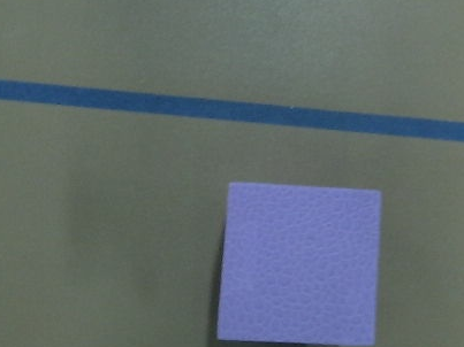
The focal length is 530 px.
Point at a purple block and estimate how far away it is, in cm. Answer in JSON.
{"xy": [301, 247], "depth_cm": 21.3}
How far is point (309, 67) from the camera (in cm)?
28.1
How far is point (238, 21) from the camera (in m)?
0.282
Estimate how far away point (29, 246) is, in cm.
26.9
